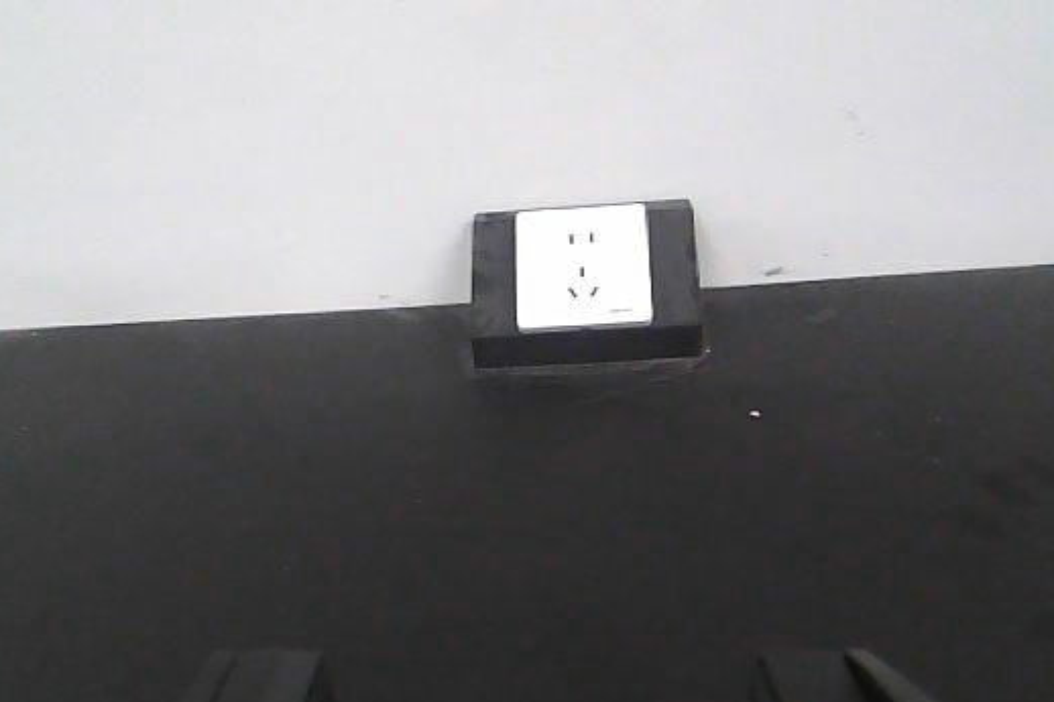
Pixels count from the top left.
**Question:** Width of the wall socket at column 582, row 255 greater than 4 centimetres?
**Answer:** yes

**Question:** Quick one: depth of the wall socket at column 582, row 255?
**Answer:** 65.3 centimetres or so.

